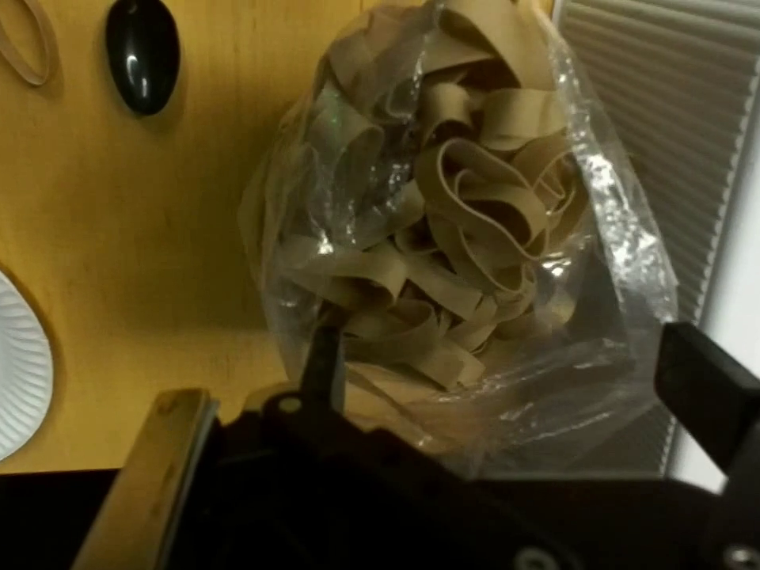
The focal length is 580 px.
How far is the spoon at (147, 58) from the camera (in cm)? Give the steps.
Actual span ≈ 3.4 cm
Opposite edges: (108, 58), (180, 58)
Span in pixels = 180 - 108 = 72 px
Depth = focal length × actual span / span in pixels = 580 × 3.4 / 72 = 27.4 cm
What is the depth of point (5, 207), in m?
0.327
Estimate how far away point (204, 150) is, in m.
0.322
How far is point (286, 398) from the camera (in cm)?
11.6
